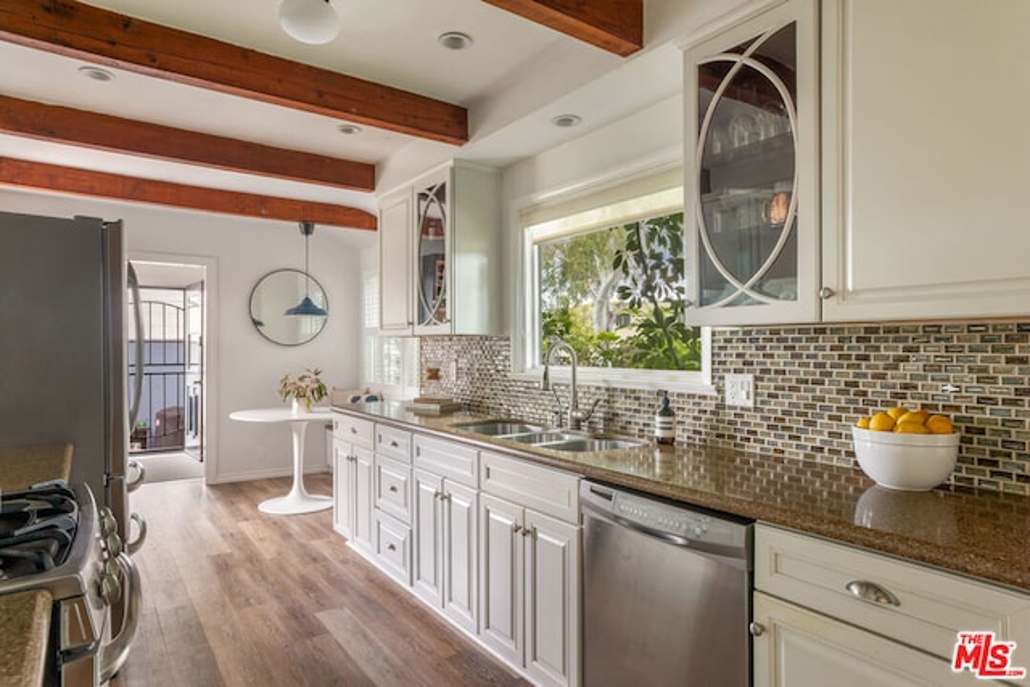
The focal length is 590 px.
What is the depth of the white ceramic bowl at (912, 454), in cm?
147.5
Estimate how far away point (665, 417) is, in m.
2.262
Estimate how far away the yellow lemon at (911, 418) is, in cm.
148.6
